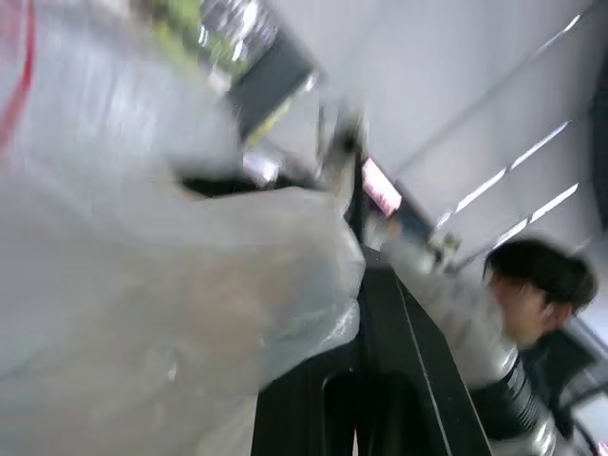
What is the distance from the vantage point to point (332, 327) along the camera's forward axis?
67 mm

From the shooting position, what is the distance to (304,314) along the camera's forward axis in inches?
2.74

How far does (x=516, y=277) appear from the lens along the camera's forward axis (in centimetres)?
90.4

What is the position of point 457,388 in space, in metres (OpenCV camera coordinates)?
(0.024, 0.026, 0.059)

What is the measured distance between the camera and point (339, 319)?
0.223 feet

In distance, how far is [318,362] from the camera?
6.3cm

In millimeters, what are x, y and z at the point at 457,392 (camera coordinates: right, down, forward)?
(24, 26, 59)

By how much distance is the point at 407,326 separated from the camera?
2.57 inches

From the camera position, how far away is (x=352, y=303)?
0.07 meters

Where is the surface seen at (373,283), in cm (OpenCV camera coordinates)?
(1.3, 1.1, 7.1)

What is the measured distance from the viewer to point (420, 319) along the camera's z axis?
67 millimetres

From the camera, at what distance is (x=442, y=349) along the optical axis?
0.209 ft
